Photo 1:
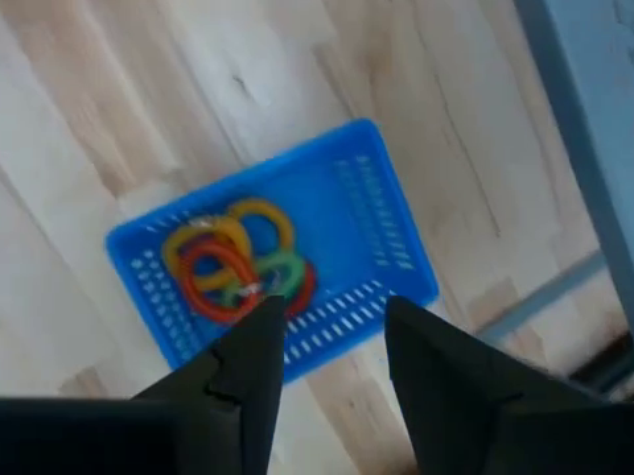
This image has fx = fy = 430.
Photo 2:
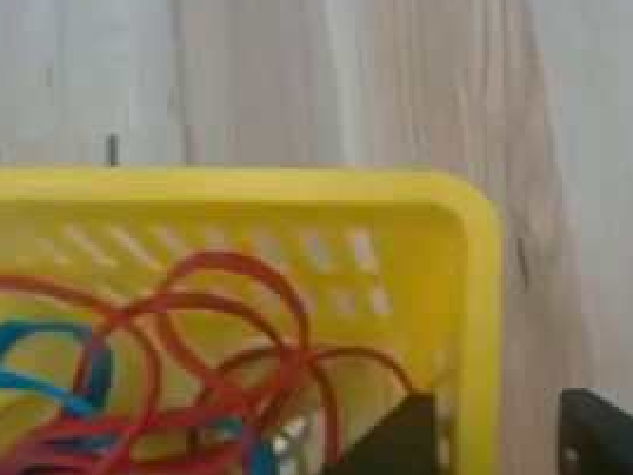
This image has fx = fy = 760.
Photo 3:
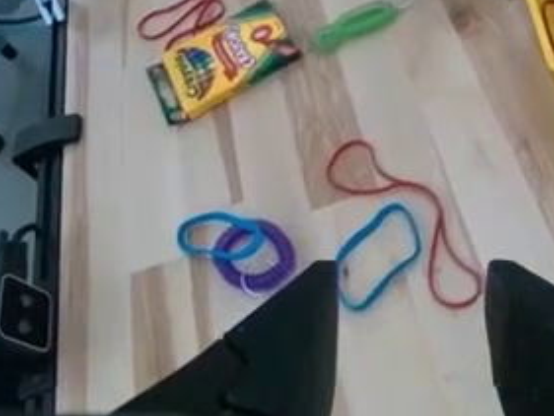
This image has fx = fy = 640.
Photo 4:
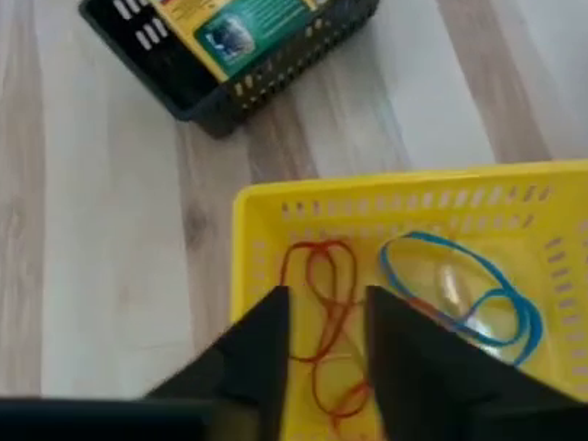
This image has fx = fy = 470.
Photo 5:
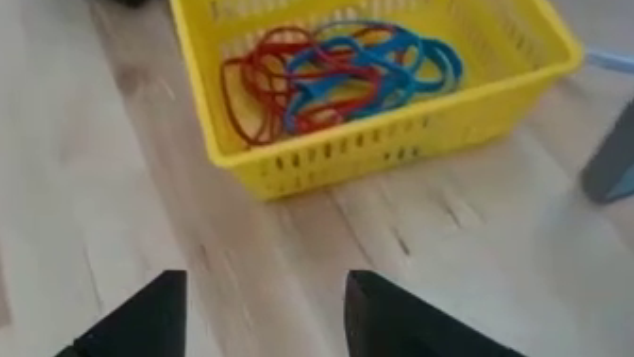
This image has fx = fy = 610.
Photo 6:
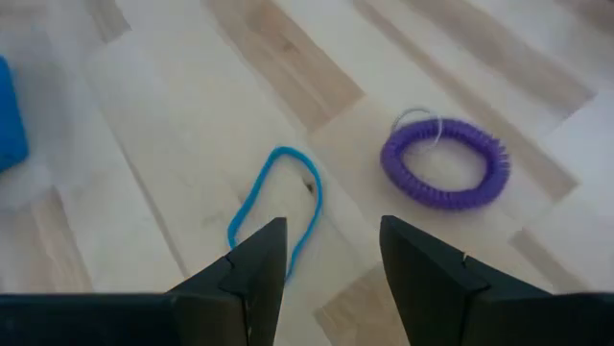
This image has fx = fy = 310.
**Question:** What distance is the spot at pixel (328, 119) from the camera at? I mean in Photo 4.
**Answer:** 278 mm

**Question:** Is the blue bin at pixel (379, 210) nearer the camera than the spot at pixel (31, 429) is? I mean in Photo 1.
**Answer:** no

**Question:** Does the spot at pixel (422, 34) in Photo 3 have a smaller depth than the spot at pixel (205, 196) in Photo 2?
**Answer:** no

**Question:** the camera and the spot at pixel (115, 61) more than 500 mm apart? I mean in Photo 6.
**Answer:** no

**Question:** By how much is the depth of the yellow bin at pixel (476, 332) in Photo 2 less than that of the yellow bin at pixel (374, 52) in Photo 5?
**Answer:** 222 mm

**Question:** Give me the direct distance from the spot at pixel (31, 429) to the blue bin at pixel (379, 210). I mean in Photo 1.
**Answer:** 240 mm

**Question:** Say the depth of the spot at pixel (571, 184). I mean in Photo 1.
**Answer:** 351 mm

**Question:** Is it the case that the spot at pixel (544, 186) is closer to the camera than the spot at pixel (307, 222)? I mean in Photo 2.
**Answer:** no

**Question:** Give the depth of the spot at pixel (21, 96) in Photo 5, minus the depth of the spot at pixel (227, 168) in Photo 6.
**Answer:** 171 mm

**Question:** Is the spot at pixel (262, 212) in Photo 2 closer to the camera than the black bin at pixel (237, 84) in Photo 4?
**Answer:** yes

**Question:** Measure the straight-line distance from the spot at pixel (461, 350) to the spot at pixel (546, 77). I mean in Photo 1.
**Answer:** 129 mm

